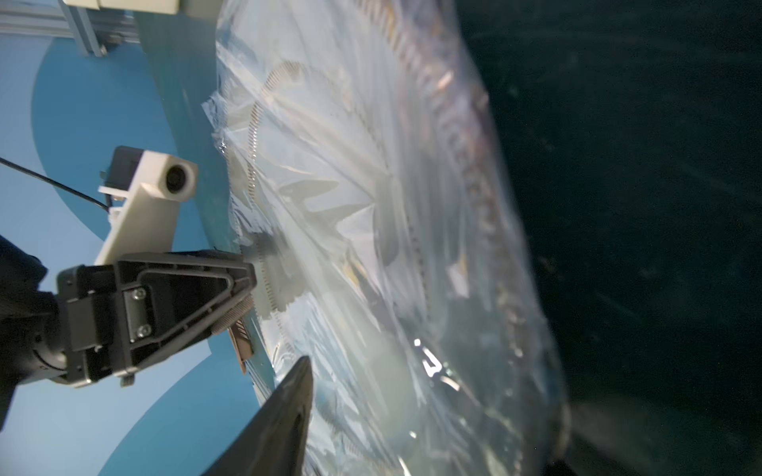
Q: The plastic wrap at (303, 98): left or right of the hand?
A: left
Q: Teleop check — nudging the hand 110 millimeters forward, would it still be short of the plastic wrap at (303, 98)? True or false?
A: false
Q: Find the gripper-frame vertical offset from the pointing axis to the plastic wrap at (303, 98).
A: up by 84 millimeters
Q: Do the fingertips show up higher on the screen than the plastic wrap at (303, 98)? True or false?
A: false
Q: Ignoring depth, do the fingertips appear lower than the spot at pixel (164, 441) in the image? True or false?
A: false
